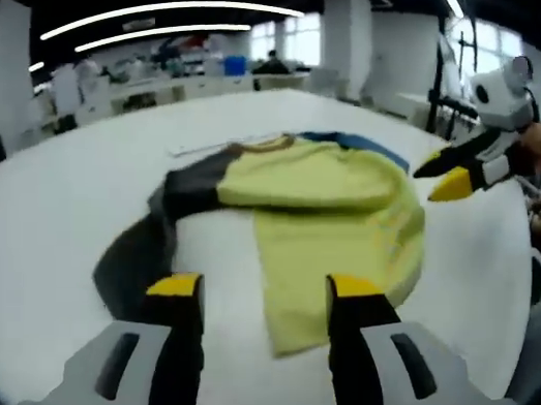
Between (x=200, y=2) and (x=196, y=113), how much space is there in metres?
4.83

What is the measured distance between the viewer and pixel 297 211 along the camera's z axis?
23.9 cm

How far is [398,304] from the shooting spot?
0.14 metres

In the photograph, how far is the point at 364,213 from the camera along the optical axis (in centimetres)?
22.7

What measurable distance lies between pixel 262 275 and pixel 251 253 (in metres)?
0.03

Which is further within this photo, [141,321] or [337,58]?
[337,58]

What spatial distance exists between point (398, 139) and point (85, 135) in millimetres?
957

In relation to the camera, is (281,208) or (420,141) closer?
(281,208)

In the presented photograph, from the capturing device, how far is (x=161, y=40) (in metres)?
4.12

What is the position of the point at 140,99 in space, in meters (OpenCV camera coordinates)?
(-2.694, -2.077, 3.590)

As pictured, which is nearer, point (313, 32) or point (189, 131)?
point (189, 131)

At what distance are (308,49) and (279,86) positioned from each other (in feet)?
8.27

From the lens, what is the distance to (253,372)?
109mm

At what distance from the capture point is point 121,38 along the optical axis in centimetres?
346.8

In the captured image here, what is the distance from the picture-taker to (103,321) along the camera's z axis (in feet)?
0.39

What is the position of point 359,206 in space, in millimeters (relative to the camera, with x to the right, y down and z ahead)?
(96, 5, 224)

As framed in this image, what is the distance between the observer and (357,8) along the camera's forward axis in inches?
108.13
